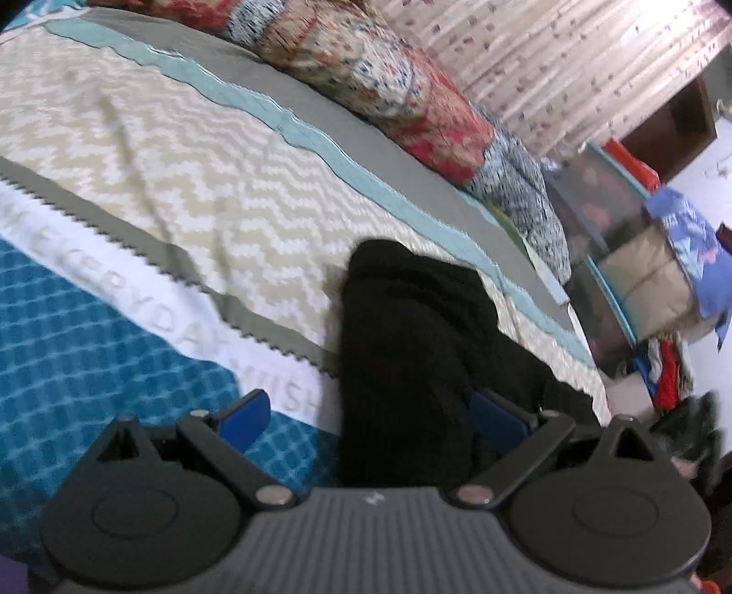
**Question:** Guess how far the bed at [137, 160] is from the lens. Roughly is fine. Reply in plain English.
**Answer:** Estimated at 18 centimetres.

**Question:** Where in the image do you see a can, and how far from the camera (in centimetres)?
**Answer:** There isn't a can in this view.

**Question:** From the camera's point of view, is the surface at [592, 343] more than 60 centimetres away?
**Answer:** yep

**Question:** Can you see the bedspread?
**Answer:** yep

